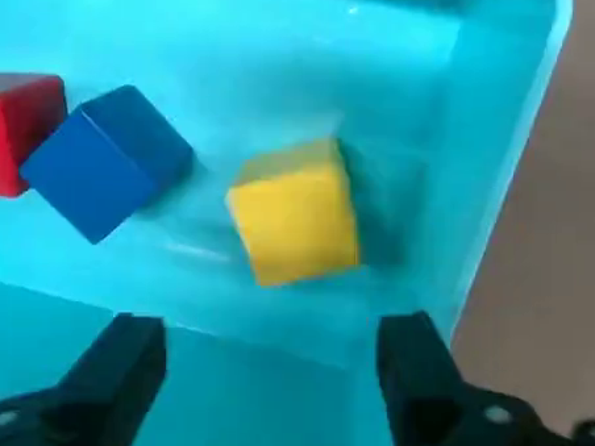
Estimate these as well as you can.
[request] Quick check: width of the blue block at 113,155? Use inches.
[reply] about 2.6 in
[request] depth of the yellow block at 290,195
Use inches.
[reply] about 8.2 in
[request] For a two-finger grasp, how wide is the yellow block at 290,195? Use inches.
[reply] about 1.9 in
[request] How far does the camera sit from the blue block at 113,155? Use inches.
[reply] about 8.7 in
